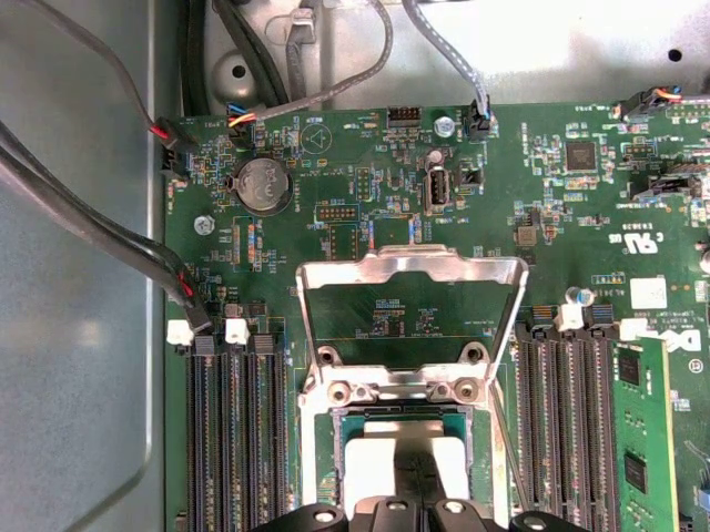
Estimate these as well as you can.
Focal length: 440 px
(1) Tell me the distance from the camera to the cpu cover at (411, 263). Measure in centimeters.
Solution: The cpu cover at (411, 263) appears at a camera distance of 11.4 centimeters.
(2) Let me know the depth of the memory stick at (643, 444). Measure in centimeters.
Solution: Seen from the camera, the memory stick at (643, 444) lies at a depth of 14.2 centimeters.
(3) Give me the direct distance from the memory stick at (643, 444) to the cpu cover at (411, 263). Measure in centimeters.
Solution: A straight line from the memory stick at (643, 444) to the cpu cover at (411, 263) would be 10.2 centimeters long.
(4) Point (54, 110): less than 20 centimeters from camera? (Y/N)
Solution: Y
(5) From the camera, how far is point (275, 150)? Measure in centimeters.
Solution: The image puts point (275, 150) at a depth of 17.3 centimeters.
